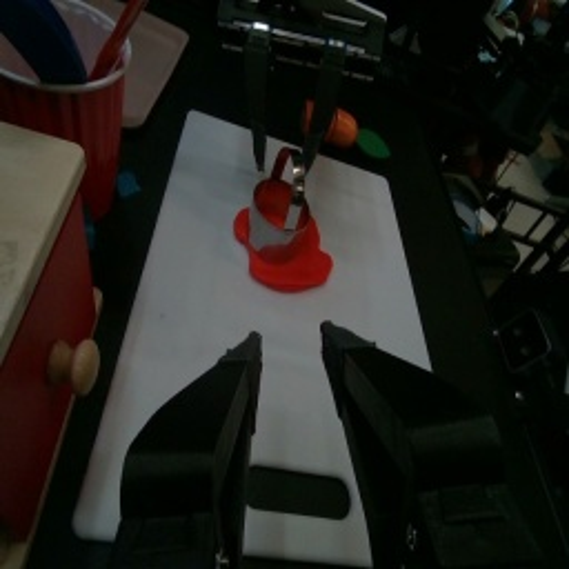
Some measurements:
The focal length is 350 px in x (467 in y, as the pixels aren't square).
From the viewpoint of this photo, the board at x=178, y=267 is 300 mm away.
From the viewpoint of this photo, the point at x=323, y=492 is 242 mm away.
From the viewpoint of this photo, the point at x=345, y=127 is 457 mm away.
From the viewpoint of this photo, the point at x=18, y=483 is 165 mm away.
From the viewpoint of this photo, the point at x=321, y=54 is 296 mm away.
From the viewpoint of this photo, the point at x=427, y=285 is 391 mm away.
